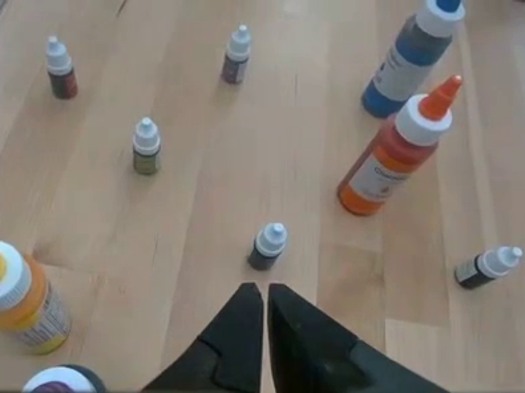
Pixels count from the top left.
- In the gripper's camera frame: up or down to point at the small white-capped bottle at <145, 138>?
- up
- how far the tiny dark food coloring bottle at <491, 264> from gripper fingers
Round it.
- about 24 cm
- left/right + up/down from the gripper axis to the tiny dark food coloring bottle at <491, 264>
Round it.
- 17 cm to the right / 6 cm down
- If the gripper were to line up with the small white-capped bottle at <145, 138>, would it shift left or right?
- left
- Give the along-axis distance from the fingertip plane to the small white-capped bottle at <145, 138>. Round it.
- about 19 cm
